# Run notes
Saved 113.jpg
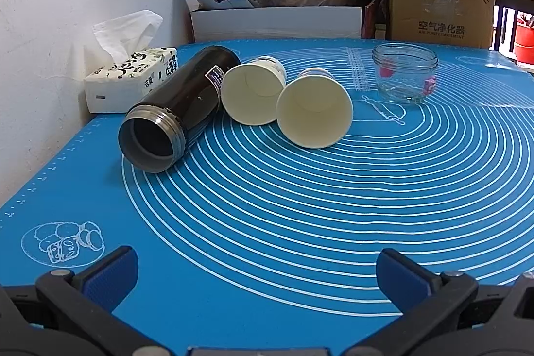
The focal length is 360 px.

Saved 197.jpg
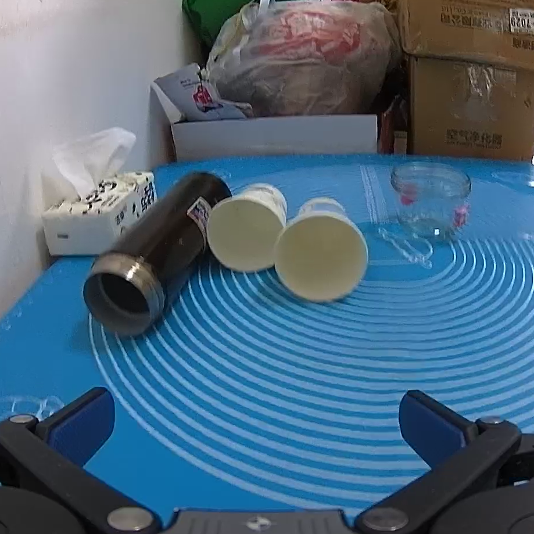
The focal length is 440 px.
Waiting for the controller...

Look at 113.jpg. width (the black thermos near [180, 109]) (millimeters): 56
